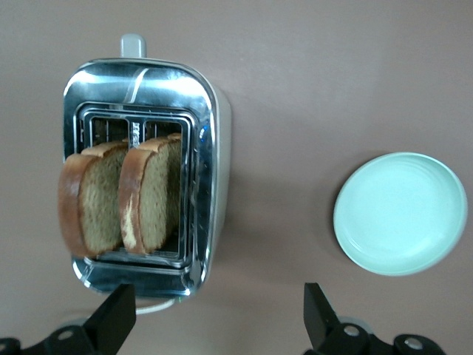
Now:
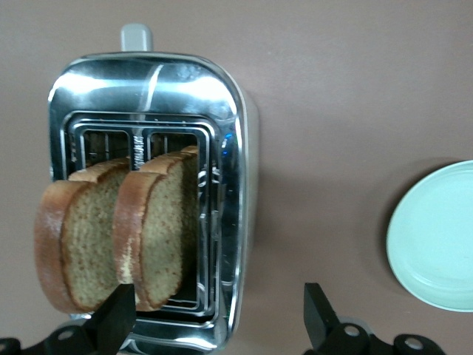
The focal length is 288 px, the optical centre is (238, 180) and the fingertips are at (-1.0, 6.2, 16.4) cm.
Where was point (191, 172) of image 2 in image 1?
[174, 153]
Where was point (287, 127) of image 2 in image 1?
[255, 122]
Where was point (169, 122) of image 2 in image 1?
[160, 113]
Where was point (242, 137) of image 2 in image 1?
[214, 127]
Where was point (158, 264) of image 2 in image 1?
[150, 219]
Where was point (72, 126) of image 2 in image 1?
[83, 114]
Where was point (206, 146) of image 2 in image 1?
[188, 132]
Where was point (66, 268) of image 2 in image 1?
[81, 219]
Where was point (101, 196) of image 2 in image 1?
[105, 168]
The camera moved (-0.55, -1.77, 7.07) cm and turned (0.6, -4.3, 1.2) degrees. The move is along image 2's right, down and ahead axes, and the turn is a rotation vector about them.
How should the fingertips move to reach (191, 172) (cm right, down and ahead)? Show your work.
In image 1: (174, 153)
Lens distortion: small
Corrected for the turn = (174, 153) rotated by (-0.6, 4.3, -1.2) degrees = (196, 157)
Disparity in y = 157 - 172 = -15 px
Pixels from centre = 157 - 180 = -23 px
Depth = (focal length * move down - pixels from centre * move ahead) / disparity = (288 * (-1.77) - (-23) * 7.07) / (-15) = (-509.76 - (-162.61)) / (-15) = -347.15 / (-15) = 23.1 cm
Right of the camera = (x - centre x) * depth / focal length = (191 - 238) * 23.1 / 288 = -3.8 cm
Down from the camera = (y - centre y) * depth / focal length = (172 - 180) * 23.1 / 288 = -0.6 cm
Offset = (right, down, depth) - fingertips = (-3.8, -0.6, 23.1) - (-1.0, 6.2, 16.4) = (-2.8, -6.8, 6.7) cm
Between the fingers? no
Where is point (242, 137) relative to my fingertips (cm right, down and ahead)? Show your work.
In image 1: (214, 127)
Lens distortion: small
Corrected for the turn = (214, 127) rotated by (-0.6, 4.3, -1.2) degrees = (235, 131)
Disparity in x = 235 - 242 = -7 px, too small to triangulate
Depth by eye ~ 20.0 cm
Right of the camera = (x - centre x) * depth / focal length = (242 - 238) * 20.0 / 288 = 0.3 cm
Down from the camera = (y - centre y) * depth / focal length = (137 - 180) * 20.0 / 288 = -3.0 cm
Offset = (right, down, depth) - fingertips = (0.3, -3.0, 20.0) - (-1.0, 6.2, 16.4) = (1.3, -9.2, 3.6) cm
Between the fingers? no
